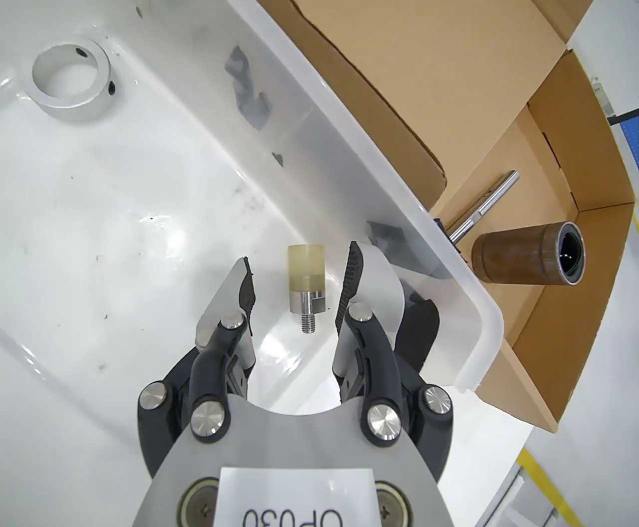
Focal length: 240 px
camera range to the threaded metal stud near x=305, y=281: 16cm
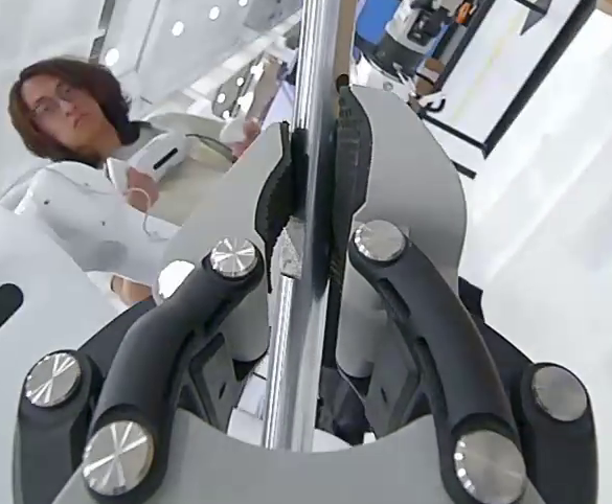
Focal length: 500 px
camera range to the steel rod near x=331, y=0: 12cm
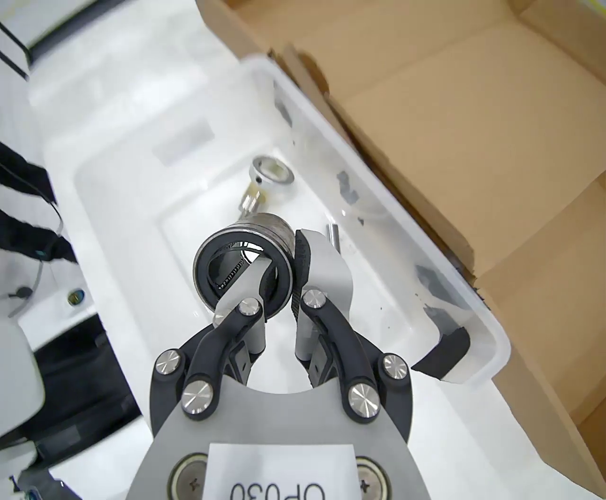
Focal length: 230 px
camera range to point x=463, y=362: 15cm
